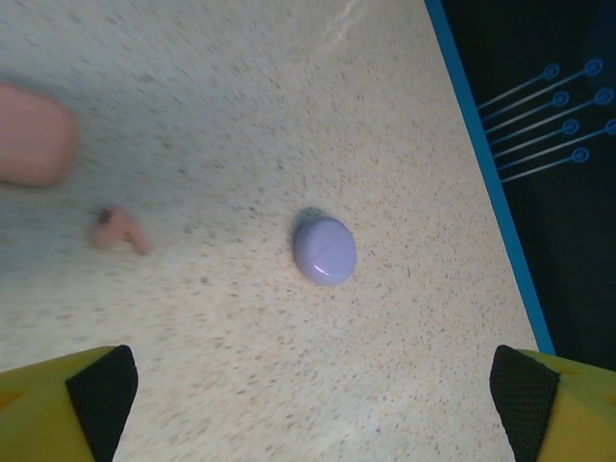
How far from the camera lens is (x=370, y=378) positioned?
10.98 inches

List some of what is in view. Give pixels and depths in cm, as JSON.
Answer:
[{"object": "table", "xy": [241, 77], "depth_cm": 27.4}, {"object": "lilac charging case", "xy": [325, 250], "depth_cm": 25.6}]

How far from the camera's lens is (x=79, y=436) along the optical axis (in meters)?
0.074

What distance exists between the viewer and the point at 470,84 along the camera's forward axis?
53.6 cm

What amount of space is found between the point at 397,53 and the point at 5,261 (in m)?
0.408

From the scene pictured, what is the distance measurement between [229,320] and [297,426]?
3.18 inches

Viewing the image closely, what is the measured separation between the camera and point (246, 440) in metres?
0.212

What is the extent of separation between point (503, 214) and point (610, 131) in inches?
5.70

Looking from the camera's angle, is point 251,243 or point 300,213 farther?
point 300,213

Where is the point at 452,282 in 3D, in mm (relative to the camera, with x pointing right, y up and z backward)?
(146, -52, -376)

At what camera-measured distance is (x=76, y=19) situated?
211 millimetres

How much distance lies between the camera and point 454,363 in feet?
1.132

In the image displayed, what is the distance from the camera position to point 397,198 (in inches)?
13.91

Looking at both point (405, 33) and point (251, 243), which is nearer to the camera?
point (251, 243)

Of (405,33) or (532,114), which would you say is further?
(532,114)

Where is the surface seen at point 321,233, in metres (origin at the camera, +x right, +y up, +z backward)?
(0.010, -0.002, -0.259)

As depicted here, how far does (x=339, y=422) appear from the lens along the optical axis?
253 millimetres

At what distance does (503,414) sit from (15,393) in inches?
3.97
